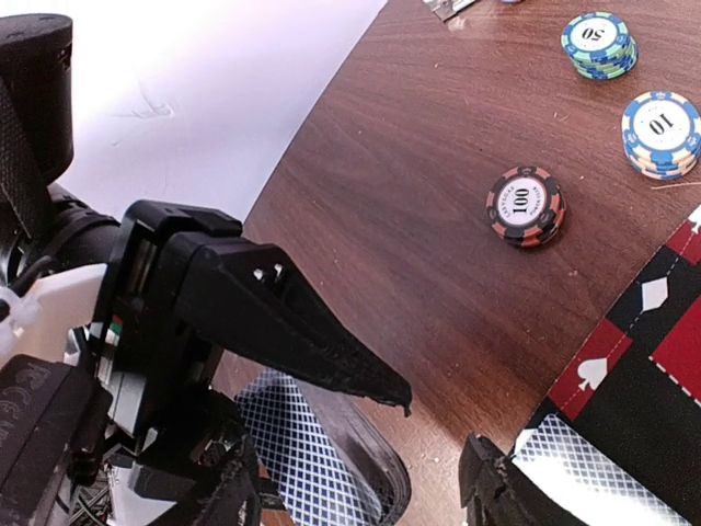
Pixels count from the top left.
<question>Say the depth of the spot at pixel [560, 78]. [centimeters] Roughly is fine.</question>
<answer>18 centimeters.</answer>
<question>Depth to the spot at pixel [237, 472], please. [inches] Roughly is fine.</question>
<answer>3 inches.</answer>
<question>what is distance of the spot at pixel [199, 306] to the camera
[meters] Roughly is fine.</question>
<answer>0.09 meters.</answer>
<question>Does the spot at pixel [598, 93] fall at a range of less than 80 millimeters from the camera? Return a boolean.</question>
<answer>False</answer>
